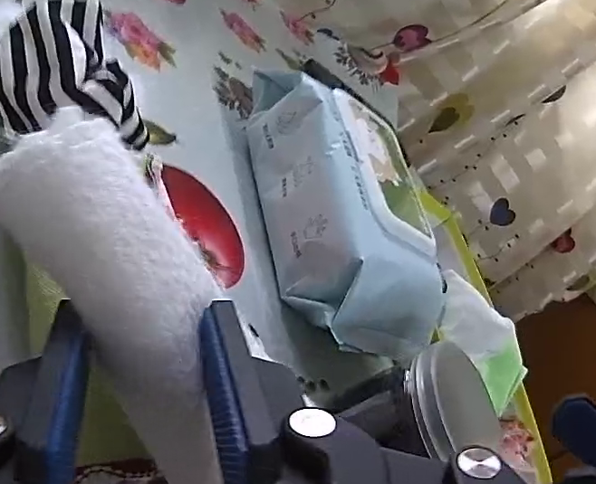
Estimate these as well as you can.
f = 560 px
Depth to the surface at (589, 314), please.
103.8 cm
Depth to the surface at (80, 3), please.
19.3 cm
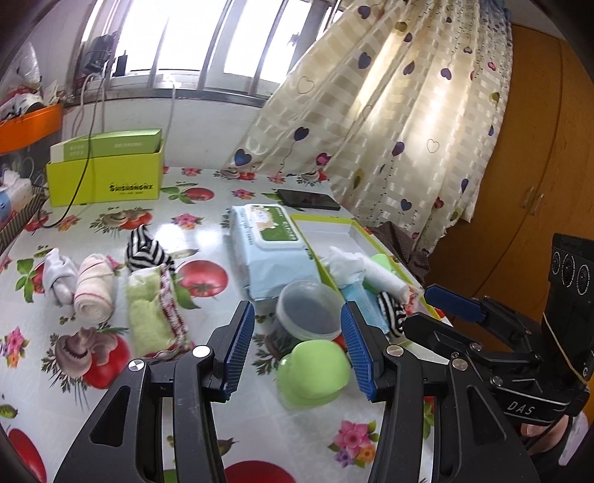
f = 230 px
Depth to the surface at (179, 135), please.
48.8 cm
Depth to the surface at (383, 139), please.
60.0 cm
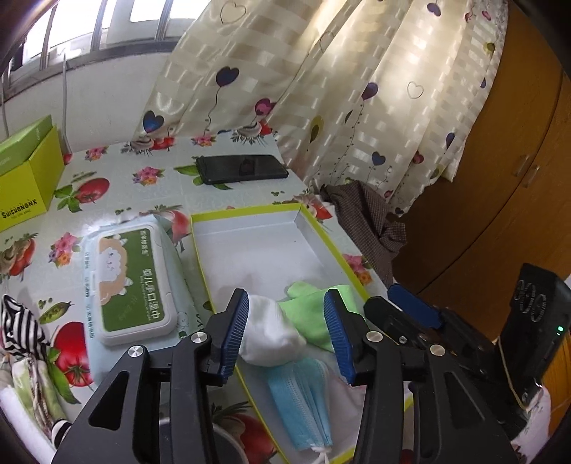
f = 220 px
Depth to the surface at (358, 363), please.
6.8 cm
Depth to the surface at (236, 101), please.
36.6 cm
